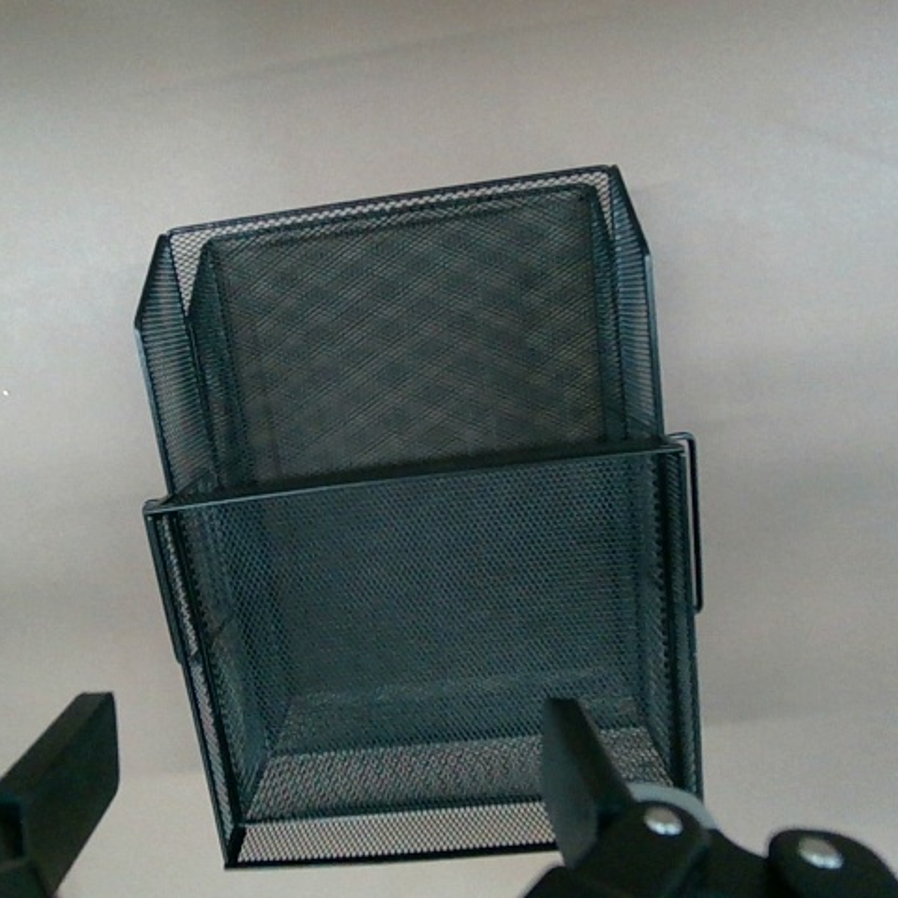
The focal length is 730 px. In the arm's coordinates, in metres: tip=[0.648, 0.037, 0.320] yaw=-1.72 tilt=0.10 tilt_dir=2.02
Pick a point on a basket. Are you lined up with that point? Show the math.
Basket: pixel (416, 339)
Where the gripper would land: (403, 459)
Error right in the image ≈ 0.008 m
Error up in the image ≈ 0.078 m
Image right, in the arm's axes = (cos(yaw), sin(yaw)) = (cos(-1.72), sin(-1.72)) = (-0.149, -0.989)
Image up, in the arm's axes = (-sin(yaw), cos(yaw)) = (0.989, -0.149)
Move = error right · image right + error up · image up = 0.008 · (-0.149, -0.989) + 0.078 · (0.989, -0.149) = (0.076, -0.020) m
Target = tip + move = (0.648, 0.037) + (0.076, -0.020) = (0.724, 0.017) m
Length of the move = √(0.076² + (-0.020)²) = 0.079 m
Lined up (within 0.02 m)? 0.079 ≥ 0.02, so no
